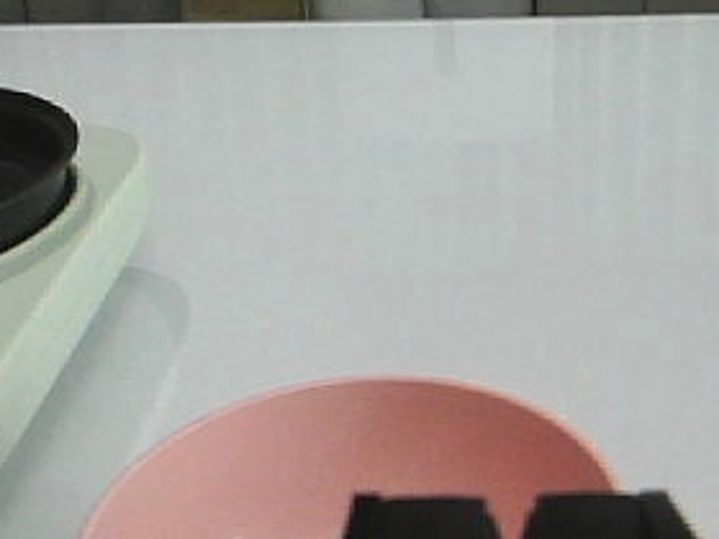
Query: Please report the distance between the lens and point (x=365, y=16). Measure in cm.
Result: 124.6 cm.
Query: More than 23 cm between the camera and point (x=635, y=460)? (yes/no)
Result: Yes.
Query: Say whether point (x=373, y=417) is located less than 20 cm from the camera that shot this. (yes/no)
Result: No.
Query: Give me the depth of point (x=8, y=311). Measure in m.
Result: 0.422 m.
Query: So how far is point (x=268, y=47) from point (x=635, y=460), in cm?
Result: 50.9 cm.
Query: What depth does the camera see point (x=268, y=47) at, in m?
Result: 0.860 m.
